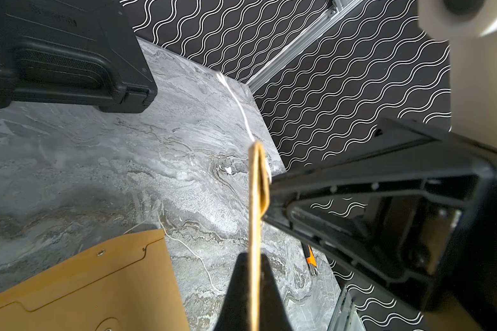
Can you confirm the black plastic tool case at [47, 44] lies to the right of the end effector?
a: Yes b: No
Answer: b: No
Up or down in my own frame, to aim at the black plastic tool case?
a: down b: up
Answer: b: up
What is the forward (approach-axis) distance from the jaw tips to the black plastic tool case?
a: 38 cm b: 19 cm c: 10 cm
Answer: b: 19 cm
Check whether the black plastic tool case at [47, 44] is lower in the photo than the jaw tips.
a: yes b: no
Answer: b: no
